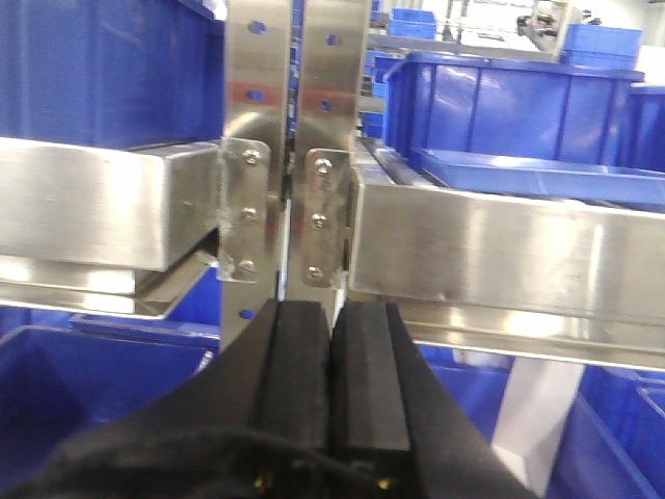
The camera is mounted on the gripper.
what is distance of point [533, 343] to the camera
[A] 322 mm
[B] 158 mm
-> A
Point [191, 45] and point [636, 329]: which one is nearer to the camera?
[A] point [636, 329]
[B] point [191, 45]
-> A
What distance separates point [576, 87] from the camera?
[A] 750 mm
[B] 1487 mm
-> A
